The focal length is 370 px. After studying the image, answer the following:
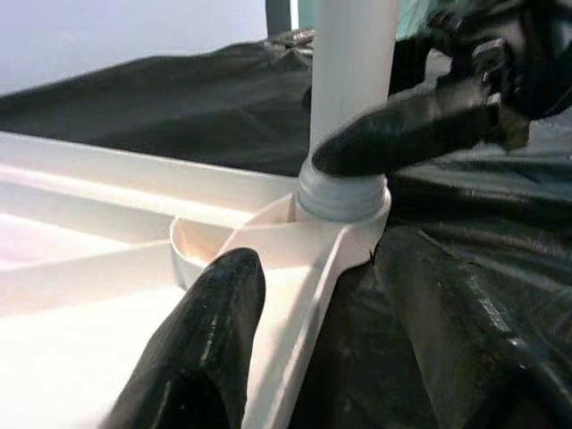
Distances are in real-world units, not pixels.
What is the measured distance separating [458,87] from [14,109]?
41.7cm

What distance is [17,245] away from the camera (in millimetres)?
198

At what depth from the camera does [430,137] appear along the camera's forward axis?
5.63 inches

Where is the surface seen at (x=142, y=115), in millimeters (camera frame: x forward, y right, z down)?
(343, -142, -96)

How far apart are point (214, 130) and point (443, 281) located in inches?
10.74

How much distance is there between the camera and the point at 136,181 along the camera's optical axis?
23.1cm

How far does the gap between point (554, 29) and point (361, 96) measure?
3.05 inches

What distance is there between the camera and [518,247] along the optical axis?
0.637 ft

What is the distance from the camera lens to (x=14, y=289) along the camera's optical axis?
15.9 centimetres

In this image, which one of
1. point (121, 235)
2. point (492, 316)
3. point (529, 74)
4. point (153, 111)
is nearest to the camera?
point (492, 316)

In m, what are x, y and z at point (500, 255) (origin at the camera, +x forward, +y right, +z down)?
(0.191, 0.112, 0.021)

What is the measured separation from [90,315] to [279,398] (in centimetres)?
10.2

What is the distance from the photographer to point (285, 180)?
0.198m

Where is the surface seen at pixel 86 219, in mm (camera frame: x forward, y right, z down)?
(205, -117, 2)

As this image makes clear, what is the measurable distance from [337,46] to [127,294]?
0.477 feet

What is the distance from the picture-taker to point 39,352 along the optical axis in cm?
14.7

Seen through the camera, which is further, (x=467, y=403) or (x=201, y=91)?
(x=201, y=91)

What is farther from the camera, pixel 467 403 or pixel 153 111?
pixel 153 111

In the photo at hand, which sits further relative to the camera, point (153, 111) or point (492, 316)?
point (153, 111)

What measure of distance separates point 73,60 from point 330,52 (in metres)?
0.441

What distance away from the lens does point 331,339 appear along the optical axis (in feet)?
0.502

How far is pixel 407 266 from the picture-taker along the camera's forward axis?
8.6cm

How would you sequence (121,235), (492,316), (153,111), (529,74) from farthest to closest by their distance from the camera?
1. (153,111)
2. (121,235)
3. (529,74)
4. (492,316)
